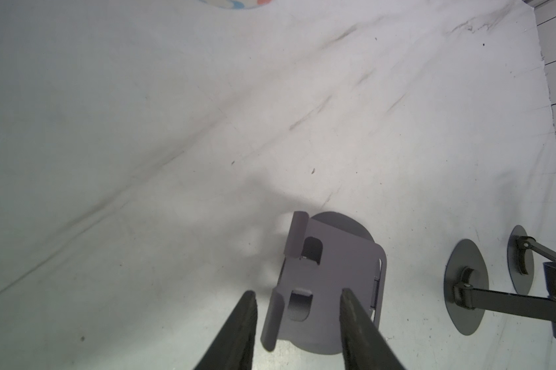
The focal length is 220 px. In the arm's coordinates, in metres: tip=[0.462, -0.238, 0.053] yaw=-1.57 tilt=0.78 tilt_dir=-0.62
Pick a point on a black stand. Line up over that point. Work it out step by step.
Black stand: pixel (465, 285)
Going straight down, the gripper lands at: (275, 288)
Error right in the image: about 0.207 m
Error up in the image: about -0.033 m
Image right, in the arm's axes = (cos(yaw), sin(yaw)) = (cos(-1.57), sin(-1.57)) = (0.001, -1.000)
Image up, in the arm's axes = (-sin(yaw), cos(yaw)) = (1.000, 0.001)
Move = error right * image right + error up * image up = 0.207 * (0.001, -1.000) + (-0.033) * (1.000, 0.001) = (-0.033, -0.207) m
Goal = tip + move = (0.462, -0.238) + (-0.033, -0.207) = (0.429, -0.445) m
Length of the move = sqrt((-0.033)^2 + (-0.207)^2) = 0.210 m
Lined up before the move (within 0.02 m)? 0.210 >= 0.02, so no
